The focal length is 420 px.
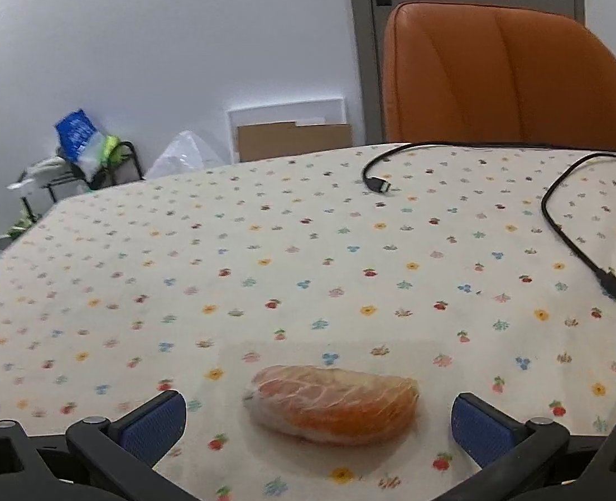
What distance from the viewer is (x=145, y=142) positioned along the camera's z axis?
171.0cm

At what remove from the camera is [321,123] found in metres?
1.544

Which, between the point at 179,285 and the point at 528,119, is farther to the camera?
the point at 528,119

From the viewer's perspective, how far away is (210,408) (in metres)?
0.171

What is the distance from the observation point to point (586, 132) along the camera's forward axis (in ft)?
1.672

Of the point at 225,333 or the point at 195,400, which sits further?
the point at 225,333

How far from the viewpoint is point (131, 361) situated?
0.667 ft

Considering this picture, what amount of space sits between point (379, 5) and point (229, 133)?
2.535ft

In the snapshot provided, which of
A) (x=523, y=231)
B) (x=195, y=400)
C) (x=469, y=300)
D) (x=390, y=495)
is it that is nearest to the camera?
(x=390, y=495)

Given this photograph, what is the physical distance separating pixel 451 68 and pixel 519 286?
0.357 m

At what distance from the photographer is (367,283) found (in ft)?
0.745

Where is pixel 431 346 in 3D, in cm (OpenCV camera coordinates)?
(5.6, 4.3, 18.0)

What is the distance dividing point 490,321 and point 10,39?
227.4 centimetres

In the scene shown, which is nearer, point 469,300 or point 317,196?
point 469,300

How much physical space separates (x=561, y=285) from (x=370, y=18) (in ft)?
4.661

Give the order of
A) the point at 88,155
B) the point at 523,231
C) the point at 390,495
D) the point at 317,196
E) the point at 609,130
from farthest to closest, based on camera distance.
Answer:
1. the point at 88,155
2. the point at 609,130
3. the point at 317,196
4. the point at 523,231
5. the point at 390,495

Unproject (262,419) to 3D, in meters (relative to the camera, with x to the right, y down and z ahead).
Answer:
(-0.018, 0.065, 0.152)

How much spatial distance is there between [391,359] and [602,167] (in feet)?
1.038

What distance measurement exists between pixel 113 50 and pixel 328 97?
93.8 cm

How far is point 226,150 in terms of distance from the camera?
5.511 ft

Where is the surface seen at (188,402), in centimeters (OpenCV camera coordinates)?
(-5.5, 6.8, 17.5)

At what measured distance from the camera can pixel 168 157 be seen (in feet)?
4.982

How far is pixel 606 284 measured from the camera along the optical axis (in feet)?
0.632
